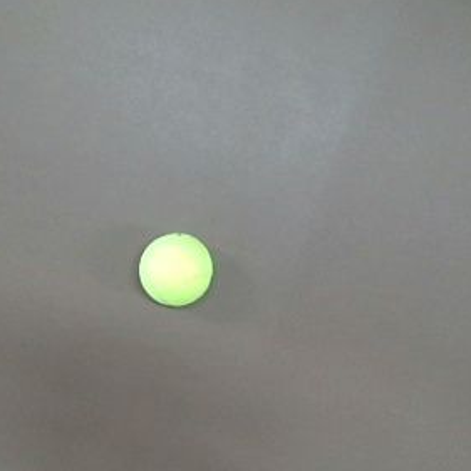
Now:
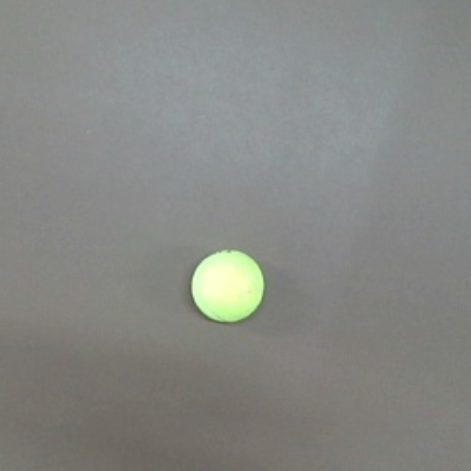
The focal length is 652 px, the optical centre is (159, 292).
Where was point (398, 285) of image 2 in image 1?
[348, 282]
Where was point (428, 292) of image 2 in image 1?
[377, 291]
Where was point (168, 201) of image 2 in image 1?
[123, 179]
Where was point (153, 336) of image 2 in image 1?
[98, 315]
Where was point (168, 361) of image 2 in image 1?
[111, 341]
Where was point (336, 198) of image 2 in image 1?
[292, 189]
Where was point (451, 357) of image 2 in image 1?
[395, 358]
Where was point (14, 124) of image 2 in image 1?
out of view
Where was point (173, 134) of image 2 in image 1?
[132, 110]
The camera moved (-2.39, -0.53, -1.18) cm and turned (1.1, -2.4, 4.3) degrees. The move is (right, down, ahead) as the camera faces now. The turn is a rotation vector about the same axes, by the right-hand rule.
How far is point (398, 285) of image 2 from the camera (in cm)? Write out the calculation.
In image 1: (348, 282)
Lens distortion: small
Without the rotation = (348, 282) rotated by (-1.1, 2.4, -4.3) degrees = (377, 279)
Disparity in x = 377 - 398 = -21 px
Pixels from centre = 377 - 159 = 218 px
Depth = (focal length × move right - pixels from centre × move ahead) / disparity = (652 × (-2.39) - 218 × (-1.18)) / (-21) = (-1558.28 - (-257.24)) / (-21) = -1301.04 / (-21) = 62.0 cm
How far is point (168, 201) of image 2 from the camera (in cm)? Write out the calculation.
In image 1: (123, 179)
Lens distortion: small
Without the rotation = (123, 179) rotated by (-1.1, 2.4, -4.3) degrees = (143, 194)
Disparity in x = 143 - 168 = -25 px
Pixels from centre = 143 - 159 = -16 px
Depth = (focal length × move right - pixels from centre × move ahead) / disparity = (652 × (-2.39) - (-16) × (-1.18)) / (-25) = (-1558.28 - 18.88) / (-25) = -1577.16 / (-25) = 63.1 cm
